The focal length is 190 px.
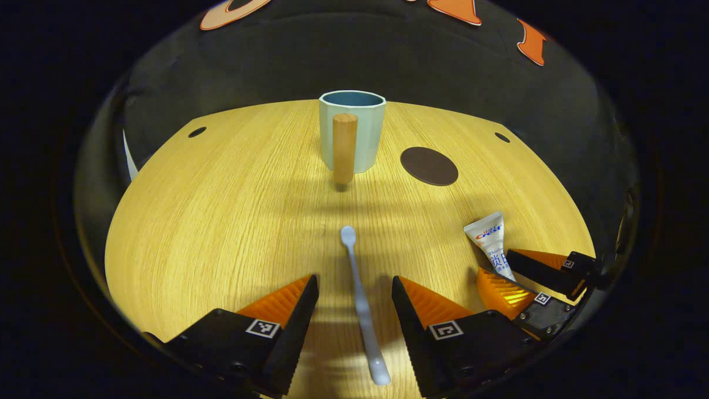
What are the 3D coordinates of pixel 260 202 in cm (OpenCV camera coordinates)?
(-11.3, 0.4, 20.5)

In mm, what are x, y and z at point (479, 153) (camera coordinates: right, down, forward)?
(254, -106, 307)

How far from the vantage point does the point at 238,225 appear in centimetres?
18.2

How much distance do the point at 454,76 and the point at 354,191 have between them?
49.0cm

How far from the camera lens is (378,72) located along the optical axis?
0.372 metres

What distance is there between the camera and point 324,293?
0.142 meters

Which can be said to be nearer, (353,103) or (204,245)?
(204,245)

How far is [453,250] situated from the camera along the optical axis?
173 mm

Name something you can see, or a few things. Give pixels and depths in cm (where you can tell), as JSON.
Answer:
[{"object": "wooden desktop", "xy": [216, 219], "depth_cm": 18.4}, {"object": "toothpaste", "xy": [486, 233], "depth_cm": 15.6}, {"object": "white toothbrush", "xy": [359, 294], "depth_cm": 14.0}, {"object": "dark round coaster", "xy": [428, 166], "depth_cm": 25.8}, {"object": "pale green cup", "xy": [359, 132]}]

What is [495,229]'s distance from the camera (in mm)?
149

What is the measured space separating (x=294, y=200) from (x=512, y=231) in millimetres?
295

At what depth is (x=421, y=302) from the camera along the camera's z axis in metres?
0.098

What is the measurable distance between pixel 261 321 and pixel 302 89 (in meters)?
0.528

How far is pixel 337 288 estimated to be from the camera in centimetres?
14.6

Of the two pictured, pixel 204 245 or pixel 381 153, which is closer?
pixel 204 245

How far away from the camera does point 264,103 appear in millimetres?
418

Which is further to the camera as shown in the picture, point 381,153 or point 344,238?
point 381,153

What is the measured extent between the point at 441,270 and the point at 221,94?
2.163 feet
